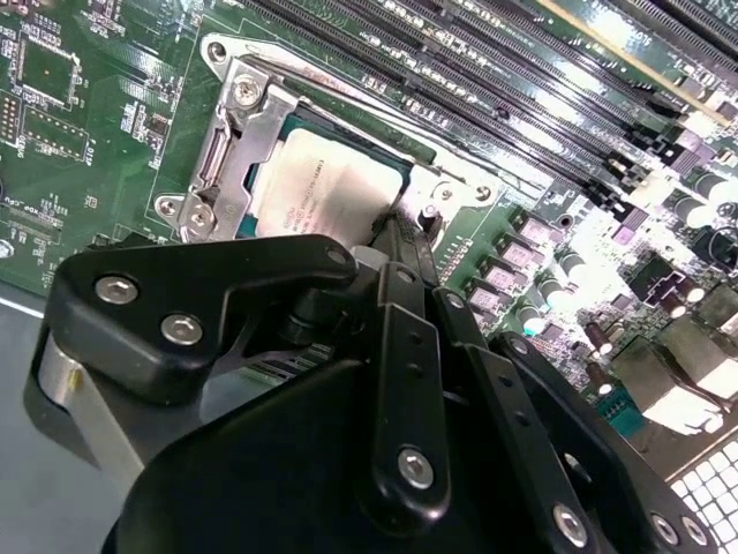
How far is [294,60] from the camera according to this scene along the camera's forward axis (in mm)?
135

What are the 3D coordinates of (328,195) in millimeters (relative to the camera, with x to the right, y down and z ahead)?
(-13, -25, 150)

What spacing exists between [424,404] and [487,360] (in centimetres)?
2.8

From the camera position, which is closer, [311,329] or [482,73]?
[311,329]

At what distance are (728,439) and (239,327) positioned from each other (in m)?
0.178

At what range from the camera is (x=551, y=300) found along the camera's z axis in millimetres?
168

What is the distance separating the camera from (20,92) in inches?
5.65

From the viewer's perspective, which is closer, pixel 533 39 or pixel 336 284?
pixel 336 284

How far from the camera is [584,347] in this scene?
188mm

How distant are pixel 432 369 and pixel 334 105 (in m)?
0.090

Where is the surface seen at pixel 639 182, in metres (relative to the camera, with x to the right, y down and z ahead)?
(0.084, -0.028, 0.140)

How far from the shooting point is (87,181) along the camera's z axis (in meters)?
0.158

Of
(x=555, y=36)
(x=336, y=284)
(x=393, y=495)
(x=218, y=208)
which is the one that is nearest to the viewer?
(x=393, y=495)

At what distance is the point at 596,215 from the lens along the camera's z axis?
160mm

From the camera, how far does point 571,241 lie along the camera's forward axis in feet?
0.542

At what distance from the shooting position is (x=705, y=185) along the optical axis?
14.8cm

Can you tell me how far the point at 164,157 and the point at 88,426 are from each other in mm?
106

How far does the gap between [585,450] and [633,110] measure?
0.338 ft

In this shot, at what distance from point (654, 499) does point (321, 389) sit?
0.219 feet

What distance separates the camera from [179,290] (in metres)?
0.081

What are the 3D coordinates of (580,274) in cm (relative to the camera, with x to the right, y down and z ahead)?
(7.6, 0.0, 16.3)

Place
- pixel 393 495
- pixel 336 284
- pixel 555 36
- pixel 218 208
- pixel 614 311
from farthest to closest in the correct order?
pixel 614 311 → pixel 218 208 → pixel 555 36 → pixel 336 284 → pixel 393 495

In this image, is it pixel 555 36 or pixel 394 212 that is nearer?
pixel 555 36
